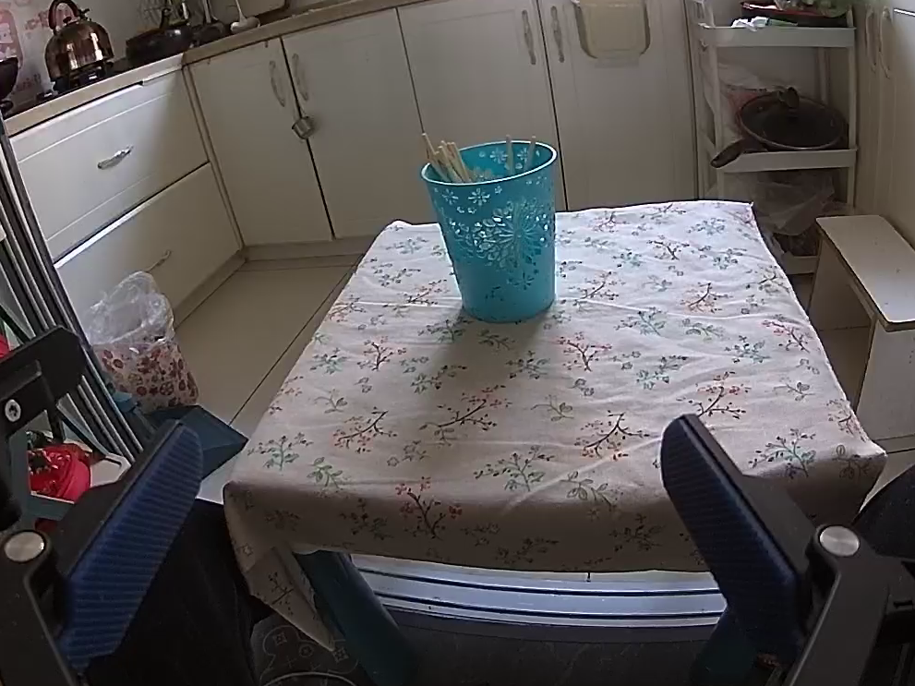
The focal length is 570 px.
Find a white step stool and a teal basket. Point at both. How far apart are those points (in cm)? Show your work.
White step stool: at (875, 284), depth ≈ 73.2 cm
Teal basket: at (496, 222), depth ≈ 52.7 cm
Offset in the image plane ≈ 67.8 cm
Depth offset = 73.2 - 52.7 = 20.5 cm
Total distance = √(offset in the image plane² + depth offset²) = √(67.8² + 20.5²) = 70.8 cm
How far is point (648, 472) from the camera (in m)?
0.363
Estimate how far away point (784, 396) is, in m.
0.385
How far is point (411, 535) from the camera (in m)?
0.398
